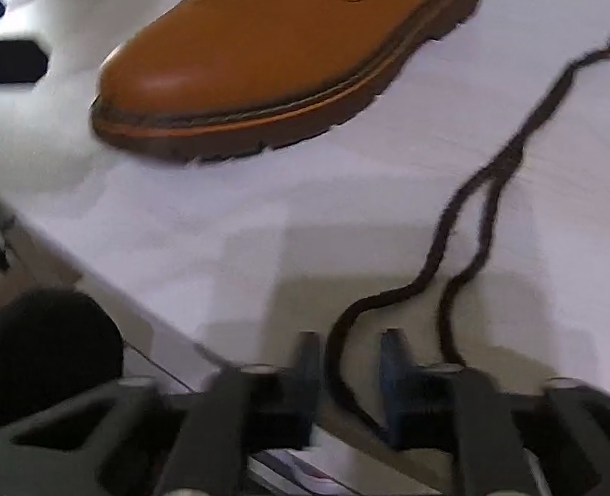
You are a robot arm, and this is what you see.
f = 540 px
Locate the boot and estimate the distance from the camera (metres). (301,15), 0.238 m
